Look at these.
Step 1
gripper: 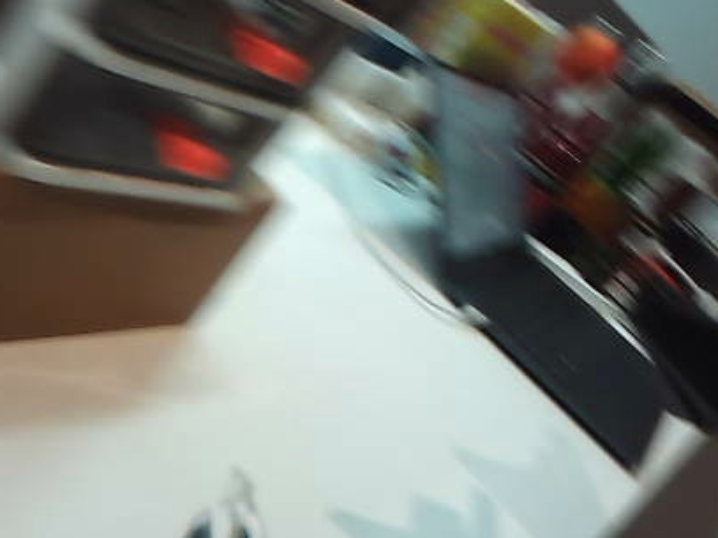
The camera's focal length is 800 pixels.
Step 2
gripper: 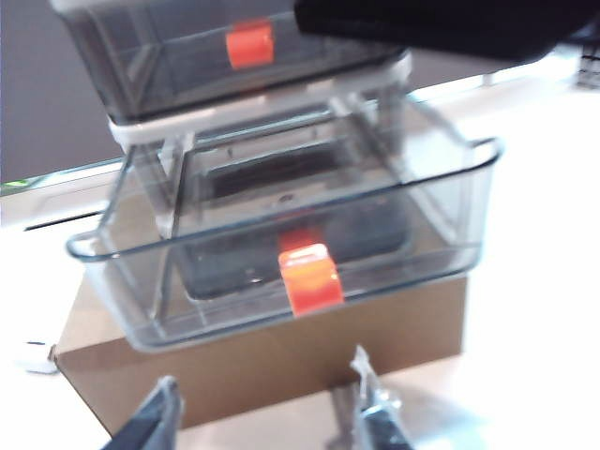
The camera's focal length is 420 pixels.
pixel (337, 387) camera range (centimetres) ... 28.9
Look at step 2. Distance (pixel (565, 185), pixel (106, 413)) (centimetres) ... 46.5
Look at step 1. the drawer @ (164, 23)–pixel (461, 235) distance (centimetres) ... 52.9
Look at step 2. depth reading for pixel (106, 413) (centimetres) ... 25.7
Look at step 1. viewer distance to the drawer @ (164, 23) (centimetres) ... 27.1
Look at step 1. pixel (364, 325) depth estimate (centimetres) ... 58.2
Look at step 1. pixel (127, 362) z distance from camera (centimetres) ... 38.7
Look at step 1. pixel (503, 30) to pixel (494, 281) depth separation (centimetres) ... 37.4
